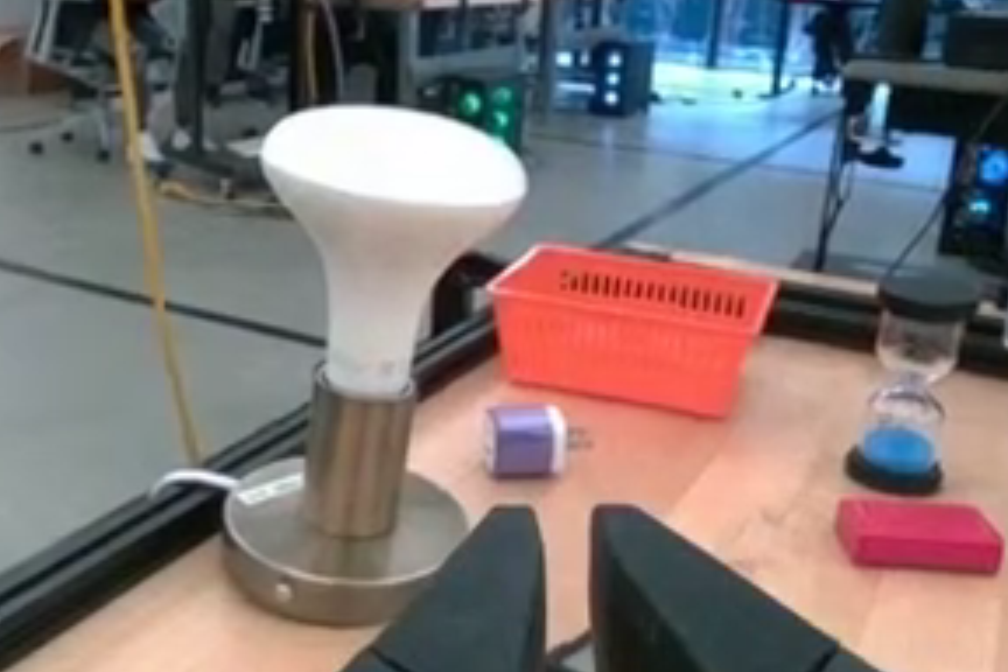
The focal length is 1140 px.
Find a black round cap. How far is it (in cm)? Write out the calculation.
Pixel: (929, 295)
Edges: (880, 295), (978, 295)
Size in the image = 978 - 880 = 98 px
True size ≈ 4.5 cm
Depth = focal length × true size / size in the image = 1140 × 4.5 / 98 = 52.3 cm
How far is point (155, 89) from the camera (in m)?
4.585
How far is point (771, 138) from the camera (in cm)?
464.9
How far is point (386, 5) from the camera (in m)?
4.038
